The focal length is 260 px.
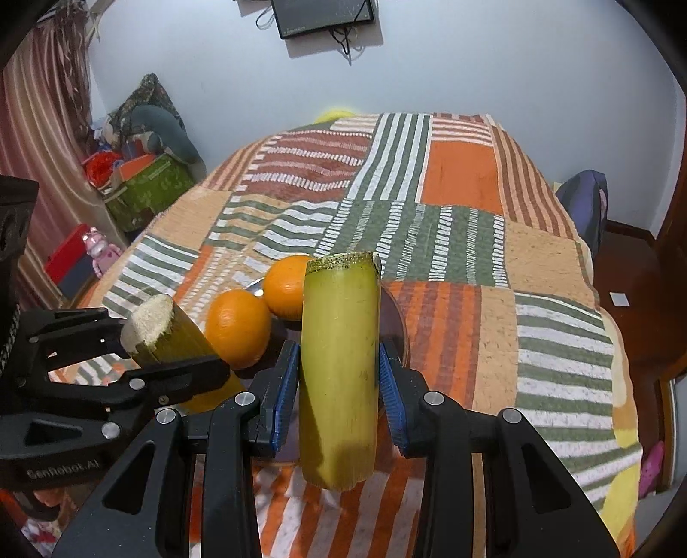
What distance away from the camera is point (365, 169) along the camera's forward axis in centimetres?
39.2

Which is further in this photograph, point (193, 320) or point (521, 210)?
point (521, 210)

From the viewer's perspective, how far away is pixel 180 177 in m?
1.309

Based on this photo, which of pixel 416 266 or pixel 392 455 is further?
pixel 416 266

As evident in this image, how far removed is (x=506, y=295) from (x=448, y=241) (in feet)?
0.329

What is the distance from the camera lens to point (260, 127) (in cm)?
115.3

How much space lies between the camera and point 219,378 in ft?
0.382

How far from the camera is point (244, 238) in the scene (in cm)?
36.5

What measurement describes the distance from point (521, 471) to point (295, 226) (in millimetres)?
348

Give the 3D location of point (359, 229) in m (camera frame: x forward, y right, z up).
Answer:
(0.326, 0.029, 0.068)

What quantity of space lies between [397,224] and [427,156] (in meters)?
0.167

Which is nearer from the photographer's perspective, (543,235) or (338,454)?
(338,454)

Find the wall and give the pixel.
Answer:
(472, 65)

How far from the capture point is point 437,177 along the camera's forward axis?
13.52 inches

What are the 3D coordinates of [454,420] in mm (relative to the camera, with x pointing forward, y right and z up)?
(65, 35, -40)

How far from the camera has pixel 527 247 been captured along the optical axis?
26.3 cm

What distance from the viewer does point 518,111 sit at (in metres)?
0.771

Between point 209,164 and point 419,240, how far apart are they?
5.070ft
